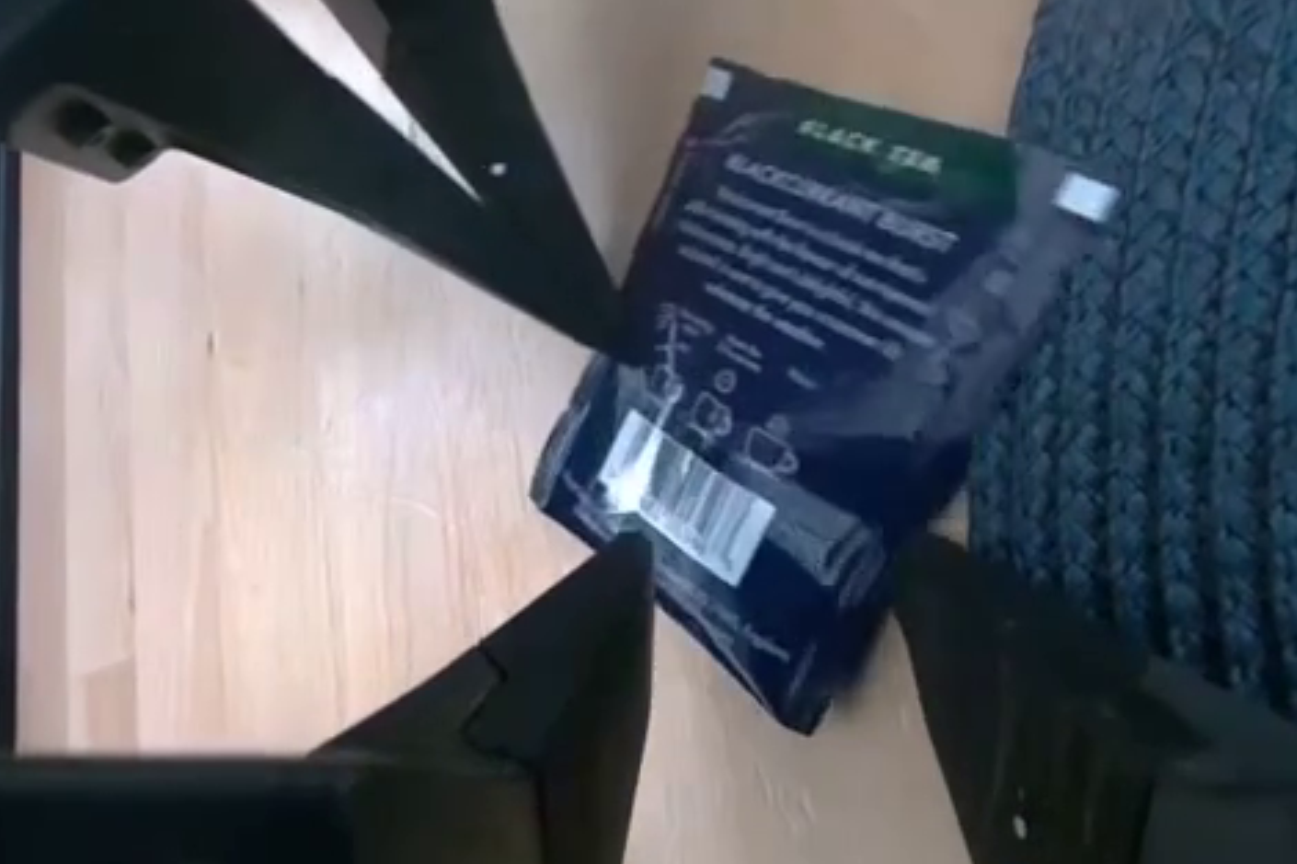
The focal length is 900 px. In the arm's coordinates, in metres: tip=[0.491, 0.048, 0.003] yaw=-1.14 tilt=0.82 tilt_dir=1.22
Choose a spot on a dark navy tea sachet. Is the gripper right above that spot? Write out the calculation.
Dark navy tea sachet: at (790, 390)
Where the gripper would land: (809, 594)
Error right in the image ~ -0.001 m
Error up in the image ~ 0.026 m
Image right, in the arm's axes = (cos(yaw), sin(yaw)) = (cos(-1.14), sin(-1.14)) = (0.418, -0.909)
Image up, in the arm's axes = (-sin(yaw), cos(yaw)) = (0.909, 0.418)
Move = error right * image right + error up * image up = -0.001 * (0.418, -0.909) + 0.026 * (0.909, 0.418) = (0.023, 0.012) m
Target = tip + move = (0.491, 0.048) + (0.023, 0.012) = (0.514, 0.060) m
Distance to move = sqrt(0.023**2 + 0.012**2) = 0.026 m
Lined up (within 0.02 m)? 0.026 >= 0.02, so no
